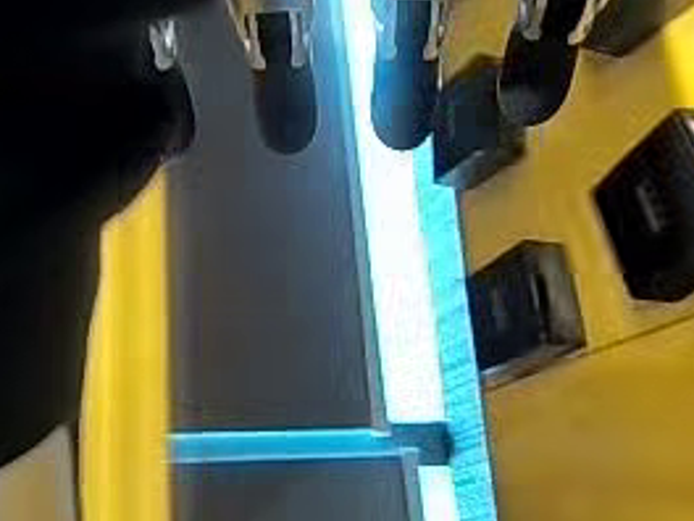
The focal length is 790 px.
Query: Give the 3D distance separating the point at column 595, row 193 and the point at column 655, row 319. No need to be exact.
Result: 11 cm.
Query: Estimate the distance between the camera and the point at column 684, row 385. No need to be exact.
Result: 54 cm.
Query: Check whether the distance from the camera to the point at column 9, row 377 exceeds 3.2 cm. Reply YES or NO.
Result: YES.
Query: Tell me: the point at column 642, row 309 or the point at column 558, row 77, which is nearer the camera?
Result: The point at column 558, row 77.
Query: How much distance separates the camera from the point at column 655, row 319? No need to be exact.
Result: 57 cm.
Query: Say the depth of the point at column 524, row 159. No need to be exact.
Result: 71 cm.
